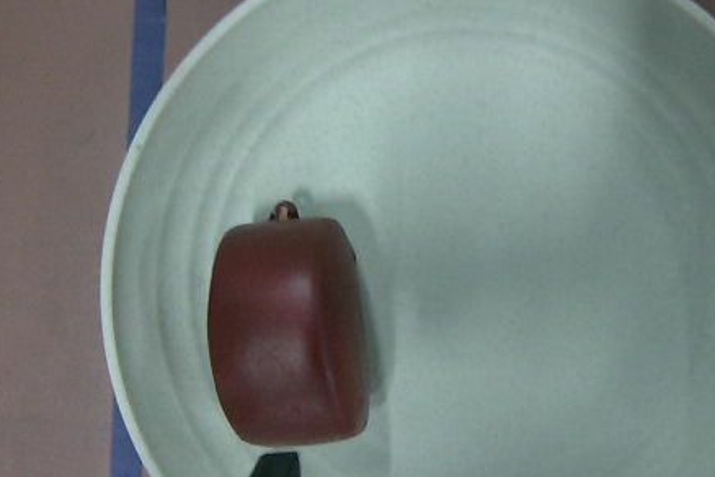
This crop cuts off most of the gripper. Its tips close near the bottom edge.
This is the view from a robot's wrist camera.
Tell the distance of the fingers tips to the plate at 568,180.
8.8 centimeters
